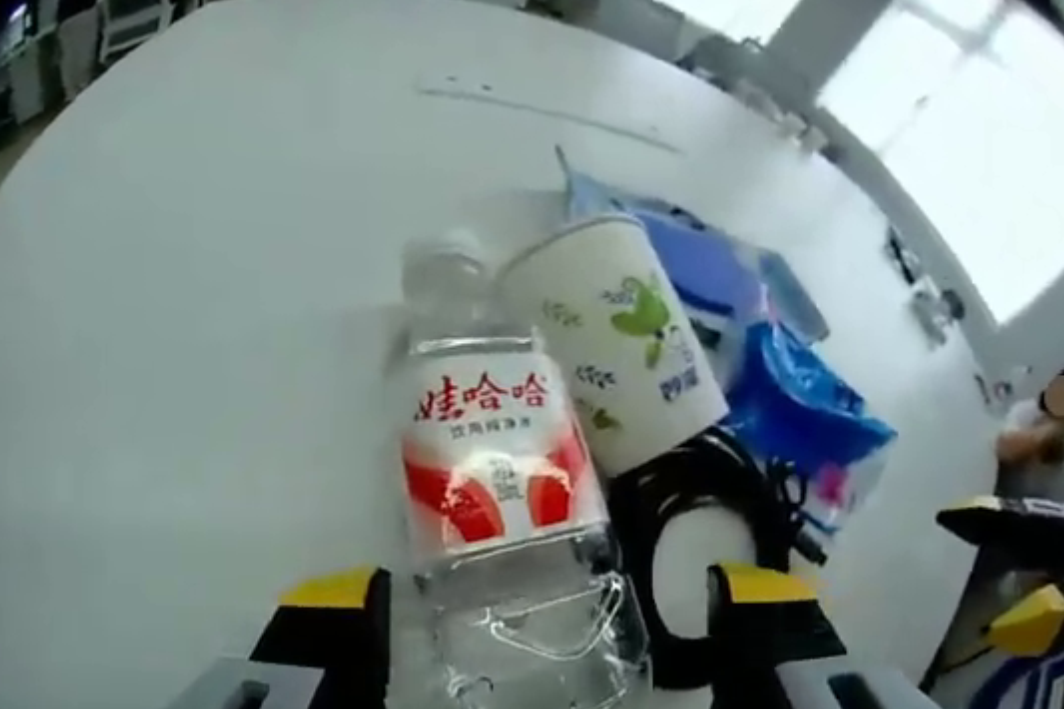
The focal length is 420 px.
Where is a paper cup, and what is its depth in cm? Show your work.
Pixel: (593, 288)
Endpoints: (555, 234), (673, 444)
Apparent size = sqrt((673 - 555)**2 + (444 - 234)**2) = 241 px
Real size ~ 8.1 cm
Distance from the camera = focal length * real size / apparent size = 420 * 8.1 / 241 = 14.1 cm
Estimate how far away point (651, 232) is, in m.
0.26
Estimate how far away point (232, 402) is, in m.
0.13
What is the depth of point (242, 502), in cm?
11.6
